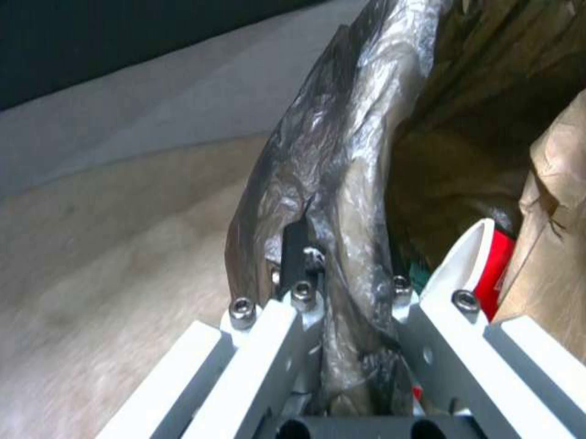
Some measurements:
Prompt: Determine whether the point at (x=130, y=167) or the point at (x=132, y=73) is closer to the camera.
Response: point at (x=132, y=73)

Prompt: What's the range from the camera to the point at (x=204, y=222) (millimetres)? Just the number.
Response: 468

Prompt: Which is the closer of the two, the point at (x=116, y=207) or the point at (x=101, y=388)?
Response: point at (x=101, y=388)

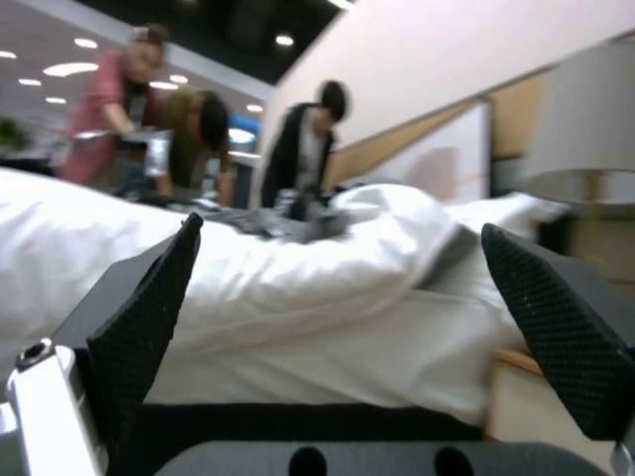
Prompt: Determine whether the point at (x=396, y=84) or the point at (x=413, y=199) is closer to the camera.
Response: point at (x=413, y=199)

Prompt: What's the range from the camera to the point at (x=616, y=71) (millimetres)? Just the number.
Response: 665

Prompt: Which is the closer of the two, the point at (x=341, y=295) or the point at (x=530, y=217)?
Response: point at (x=341, y=295)

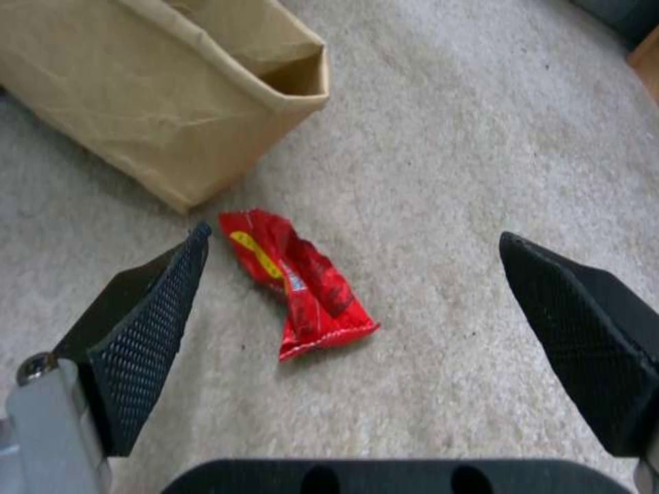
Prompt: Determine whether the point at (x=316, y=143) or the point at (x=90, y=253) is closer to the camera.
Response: point at (x=90, y=253)

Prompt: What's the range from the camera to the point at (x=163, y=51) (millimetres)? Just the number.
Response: 124

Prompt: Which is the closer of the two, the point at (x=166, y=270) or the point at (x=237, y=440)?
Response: point at (x=166, y=270)

